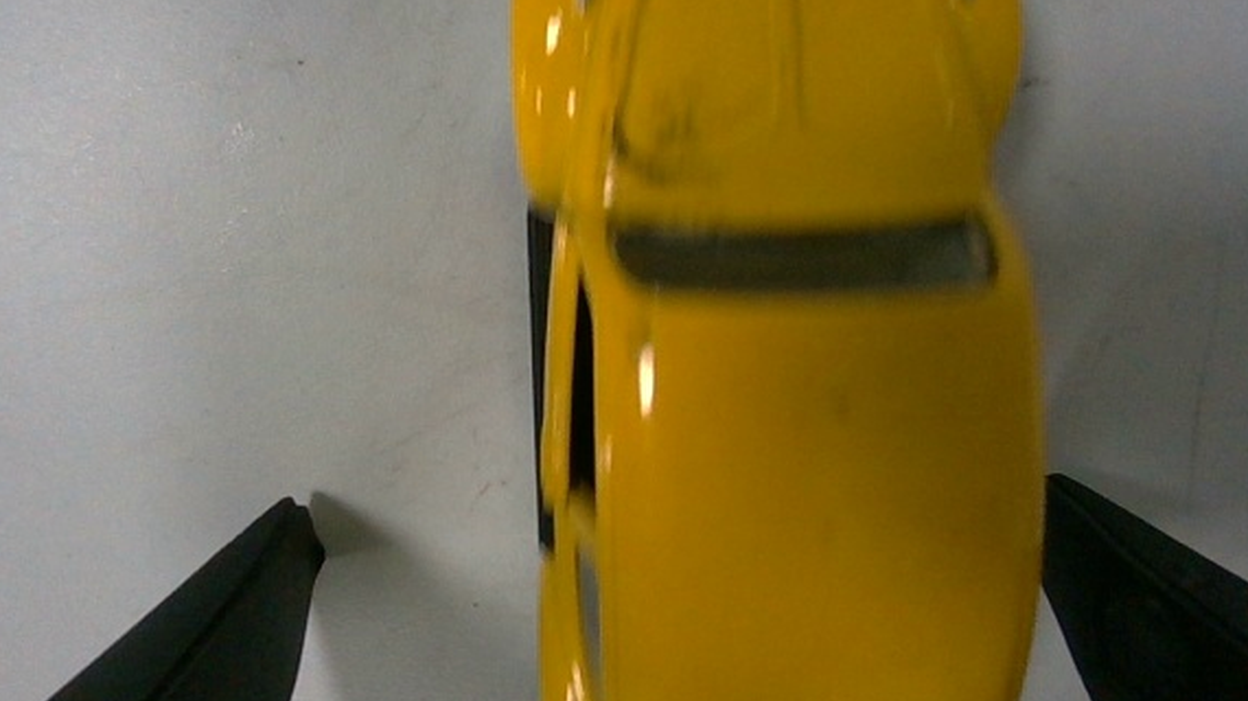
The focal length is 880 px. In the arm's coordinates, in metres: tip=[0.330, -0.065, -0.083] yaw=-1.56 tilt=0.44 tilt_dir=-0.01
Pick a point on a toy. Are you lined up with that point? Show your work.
Toy: pixel (789, 351)
Spot straight below the gripper: (627, 512)
Offset right in the picture ~ 0.008 m
Offset up in the picture ~ 0.023 m
Picture right, in the arm's axes = (cos(yaw), sin(yaw)) = (cos(-1.56), sin(-1.56)) = (0.011, -1.000)
Picture up, in the arm's axes = (-sin(yaw), cos(yaw)) = (1.000, 0.011)
Move = offset right * picture right + offset up * picture up = 0.008 * (0.011, -1.000) + 0.023 * (1.000, 0.011) = (0.023, -0.008) m
New position = tip + move = (0.330, -0.065) + (0.023, -0.008) = (0.353, -0.073) m
Length of the move = sqrt(0.023**2 + (-0.008)**2) = 0.024 m
Lined up (within 0.02 m)? 0.024 >= 0.02, so no
